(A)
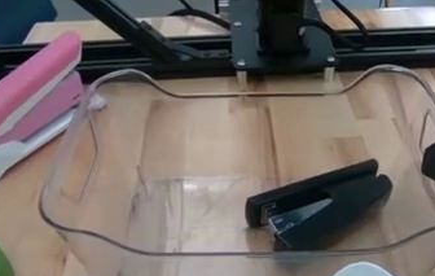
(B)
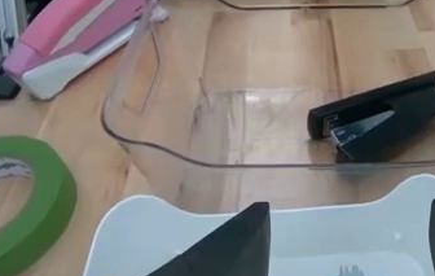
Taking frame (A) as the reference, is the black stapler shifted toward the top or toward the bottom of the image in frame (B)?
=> Toward the top
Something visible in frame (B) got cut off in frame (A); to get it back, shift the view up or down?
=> Down
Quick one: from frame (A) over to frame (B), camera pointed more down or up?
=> Down
